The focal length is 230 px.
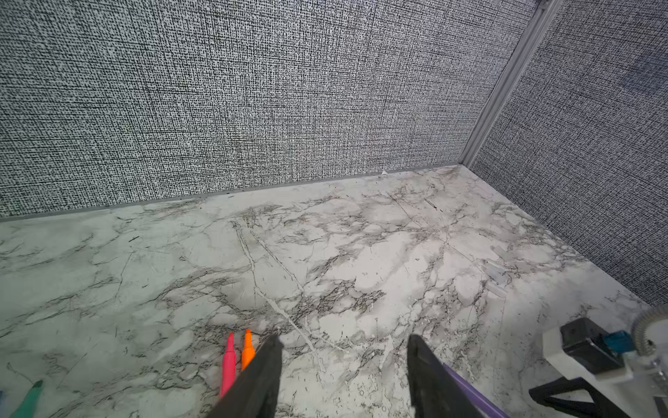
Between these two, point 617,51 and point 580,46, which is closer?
point 617,51

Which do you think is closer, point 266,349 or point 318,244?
point 266,349

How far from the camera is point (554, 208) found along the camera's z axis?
2.222 ft

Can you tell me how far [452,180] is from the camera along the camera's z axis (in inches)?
29.04

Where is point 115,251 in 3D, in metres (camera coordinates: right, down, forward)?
(-0.350, 0.055, 0.361)

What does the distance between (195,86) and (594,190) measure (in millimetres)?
946

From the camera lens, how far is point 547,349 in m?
0.229

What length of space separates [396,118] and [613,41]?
0.510m

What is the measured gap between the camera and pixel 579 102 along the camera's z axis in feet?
1.990

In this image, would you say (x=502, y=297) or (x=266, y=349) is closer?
(x=266, y=349)

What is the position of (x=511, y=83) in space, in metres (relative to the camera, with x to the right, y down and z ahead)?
(0.527, -0.377, 0.727)

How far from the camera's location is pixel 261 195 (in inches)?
20.37

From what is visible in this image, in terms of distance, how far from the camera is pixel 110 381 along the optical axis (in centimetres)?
25.6

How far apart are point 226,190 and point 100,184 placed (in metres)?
0.209

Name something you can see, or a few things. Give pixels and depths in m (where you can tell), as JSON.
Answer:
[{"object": "orange pen", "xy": [248, 353]}, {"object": "teal pen", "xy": [29, 397]}, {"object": "purple barrel", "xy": [473, 393]}, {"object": "pink pen", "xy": [229, 365], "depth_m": 0.276}]

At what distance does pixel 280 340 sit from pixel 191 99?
1.372 feet

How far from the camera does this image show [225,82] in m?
0.435

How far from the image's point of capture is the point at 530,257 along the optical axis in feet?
1.779
